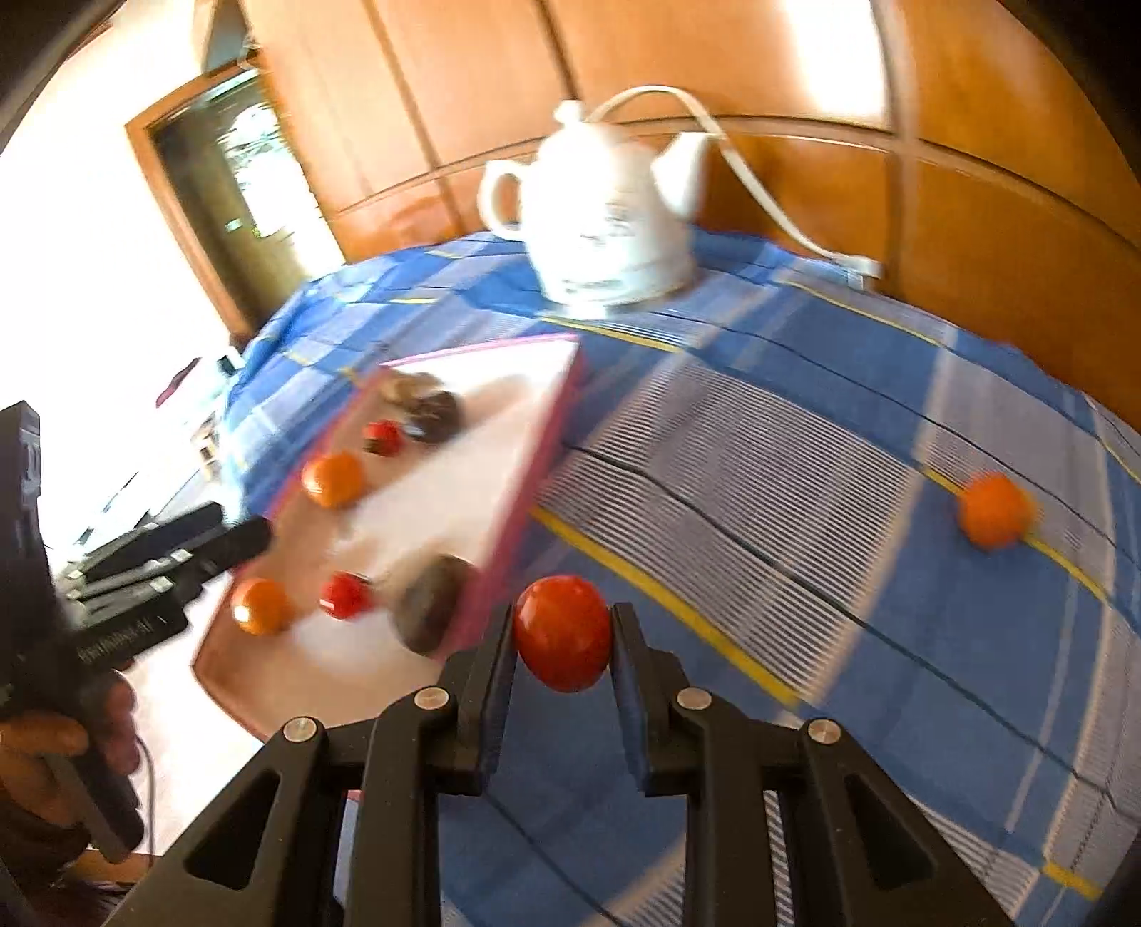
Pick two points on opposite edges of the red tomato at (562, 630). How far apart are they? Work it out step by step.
True size ≈ 3.1 cm
Endpoints: (558, 574), (568, 693)
Apparent size = √((568 − 558)² + (693 − 574)²) = 119 px
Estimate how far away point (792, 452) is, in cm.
21.6
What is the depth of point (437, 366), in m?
0.344
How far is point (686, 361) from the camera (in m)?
0.278
